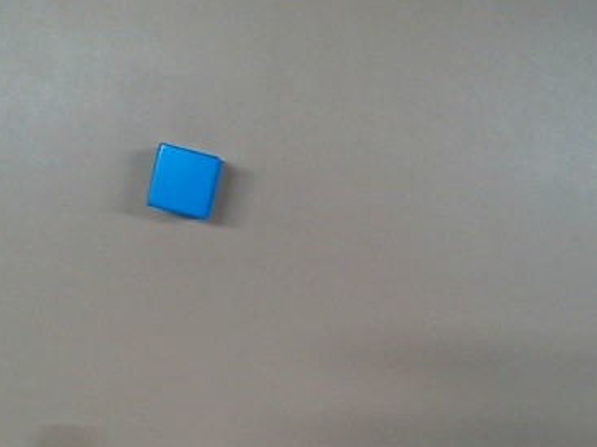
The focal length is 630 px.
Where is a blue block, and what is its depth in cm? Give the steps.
Position in the image: (183, 181)
Opposite edges: (151, 173), (215, 188)
Size in the image = √((215 - 151)² + (188 - 173)²) = 66 px
True size ≈ 5.1 cm
Distance from the camera = focal length · true size / size in the image = 630 · 5.1 / 66 = 48.7 cm
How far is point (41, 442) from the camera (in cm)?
59.0
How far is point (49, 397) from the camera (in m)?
0.58
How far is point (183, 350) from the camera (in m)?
0.57
